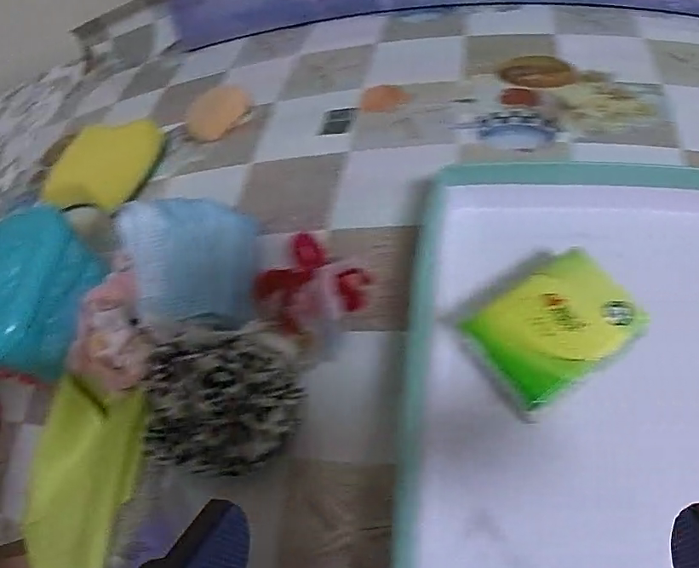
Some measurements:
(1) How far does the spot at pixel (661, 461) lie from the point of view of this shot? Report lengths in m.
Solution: Approximately 0.171 metres.
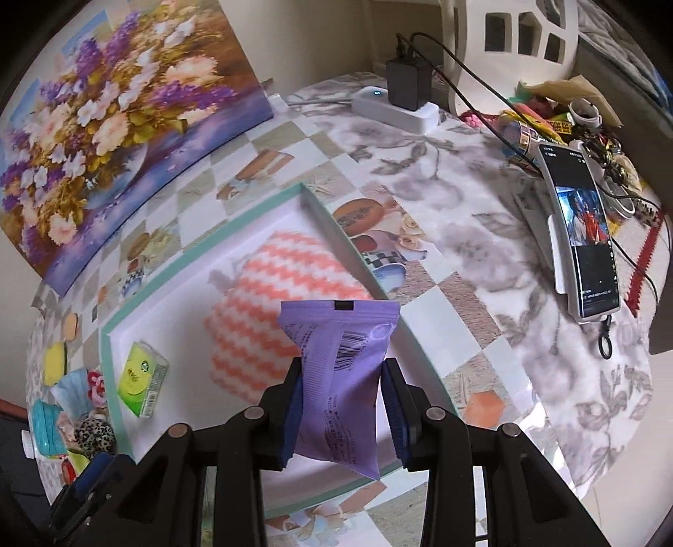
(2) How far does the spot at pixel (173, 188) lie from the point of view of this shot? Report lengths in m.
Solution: Approximately 0.331 metres.
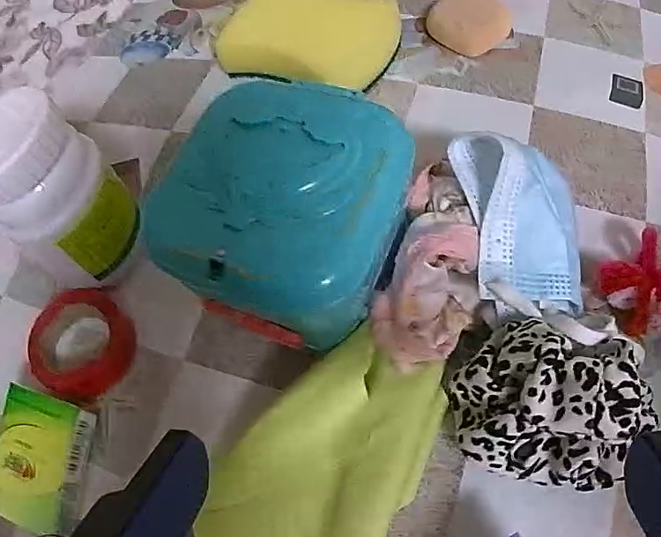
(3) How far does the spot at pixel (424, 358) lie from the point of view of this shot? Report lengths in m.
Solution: Approximately 0.209 metres.
